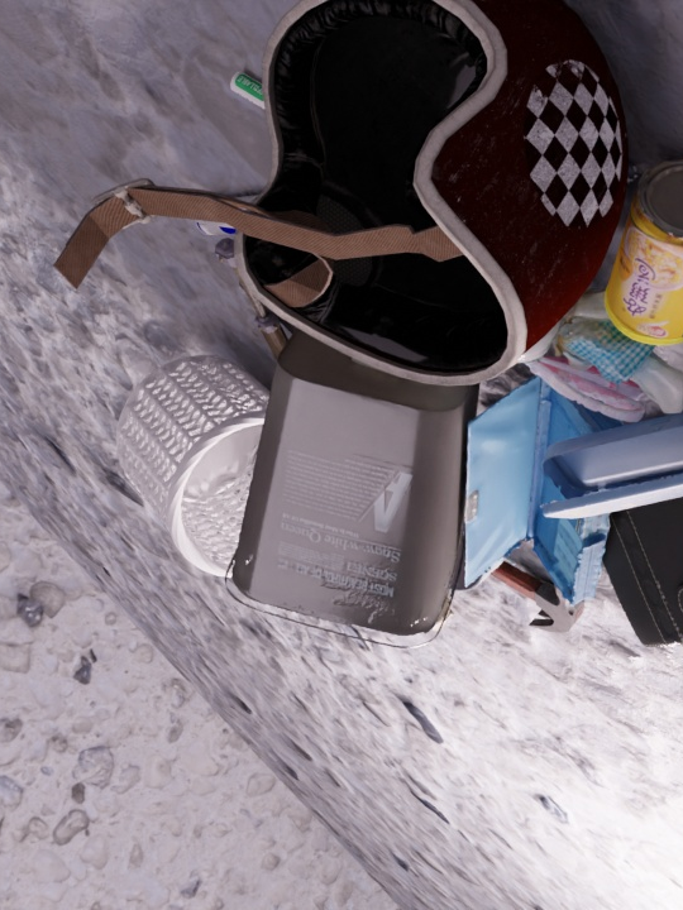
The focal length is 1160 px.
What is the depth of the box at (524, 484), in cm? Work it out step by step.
Opposite edges: (573, 402), (560, 595)
Real size ≈ 16.0 cm
Size in pixels = √((573 - 560)² + (595 - 402)²) = 193 px
Distance = focal length × real size / size in pixels = 1160 × 16.0 / 193 = 96.2 cm
